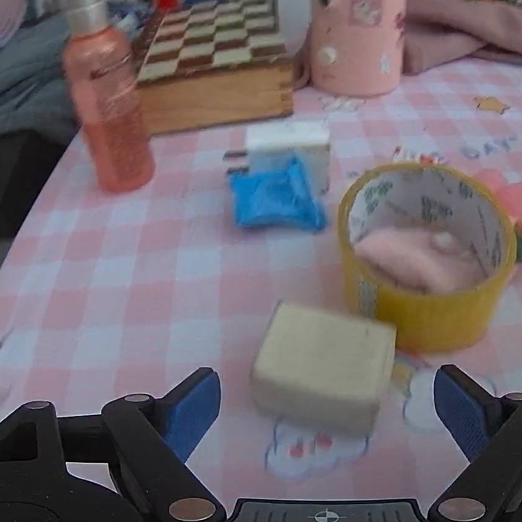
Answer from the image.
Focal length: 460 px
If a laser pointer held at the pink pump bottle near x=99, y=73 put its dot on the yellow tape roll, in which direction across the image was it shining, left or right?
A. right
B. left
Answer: A.
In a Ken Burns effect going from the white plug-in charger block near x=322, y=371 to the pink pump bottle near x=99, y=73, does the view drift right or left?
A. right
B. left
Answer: B.
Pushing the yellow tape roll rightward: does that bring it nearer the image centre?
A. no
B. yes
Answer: A.
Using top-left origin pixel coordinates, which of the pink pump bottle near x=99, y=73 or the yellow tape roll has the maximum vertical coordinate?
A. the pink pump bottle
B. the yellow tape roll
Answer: B.
